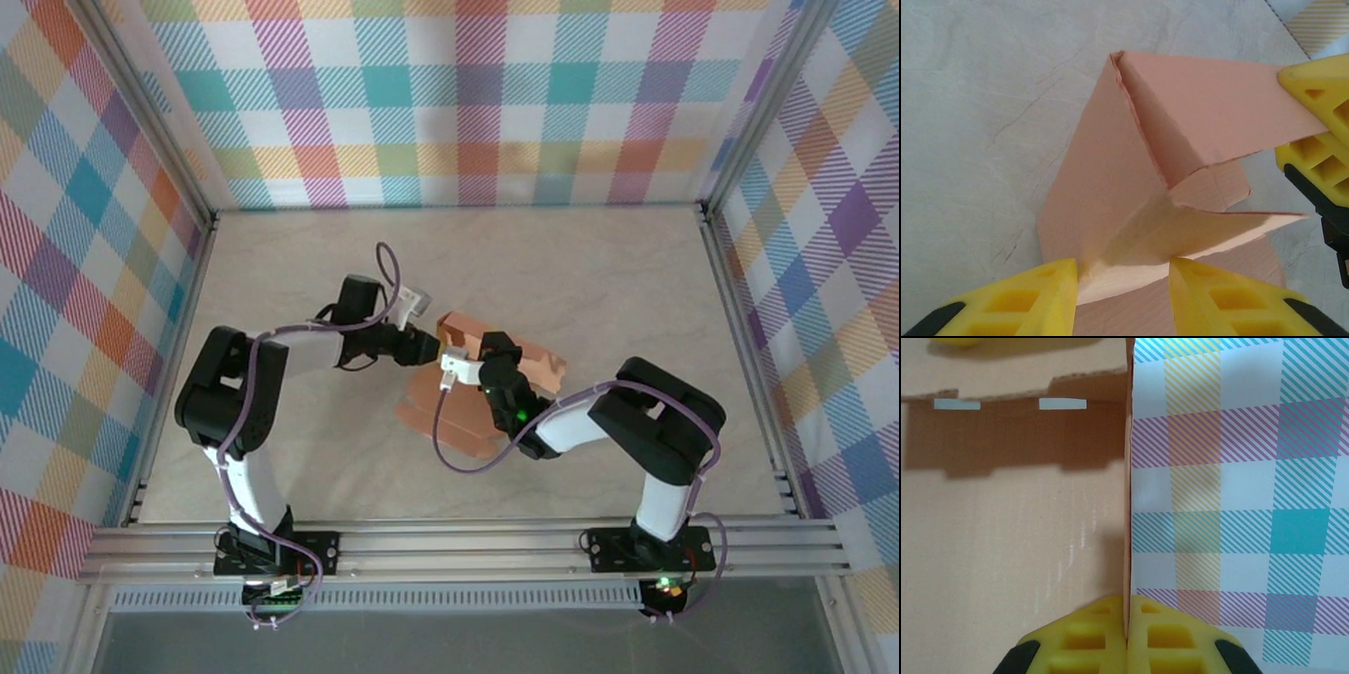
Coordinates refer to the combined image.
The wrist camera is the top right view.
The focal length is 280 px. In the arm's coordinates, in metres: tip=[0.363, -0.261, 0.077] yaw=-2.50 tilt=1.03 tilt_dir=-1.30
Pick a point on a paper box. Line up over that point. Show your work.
Paper box: pixel (1111, 175)
Where the gripper would land: (1123, 272)
Error right in the image ~ -0.018 m
Error up in the image ~ 0.022 m
Image right, in the arm's axes = (cos(yaw), sin(yaw)) = (cos(-2.50), sin(-2.50)) = (-0.801, -0.598)
Image up, in the arm's axes = (-sin(yaw), cos(yaw)) = (0.598, -0.801)
Move = error right * image right + error up * image up = -0.018 * (-0.801, -0.598) + 0.022 * (0.598, -0.801) = (0.028, -0.007) m
New position = tip + move = (0.363, -0.261) + (0.028, -0.007) = (0.391, -0.268) m
Distance to move = sqrt(0.028**2 + (-0.007)**2) = 0.029 m
Lined up before the move (within 0.02 m)? 0.029 >= 0.02, so no
